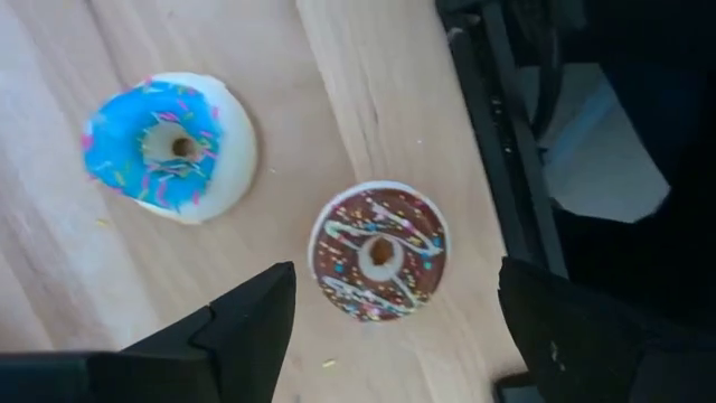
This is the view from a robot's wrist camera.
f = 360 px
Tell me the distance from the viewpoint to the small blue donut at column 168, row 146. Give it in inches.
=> 4.9 inches or so.
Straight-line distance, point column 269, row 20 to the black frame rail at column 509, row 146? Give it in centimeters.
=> I get 9.5 centimeters.
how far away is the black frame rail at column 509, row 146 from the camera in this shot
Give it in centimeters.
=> 13.0 centimeters from the camera.
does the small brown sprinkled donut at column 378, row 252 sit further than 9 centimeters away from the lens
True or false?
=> true
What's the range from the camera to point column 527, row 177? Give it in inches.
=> It's roughly 5.2 inches from the lens.
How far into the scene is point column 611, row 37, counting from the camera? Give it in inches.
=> Maybe 4.9 inches.
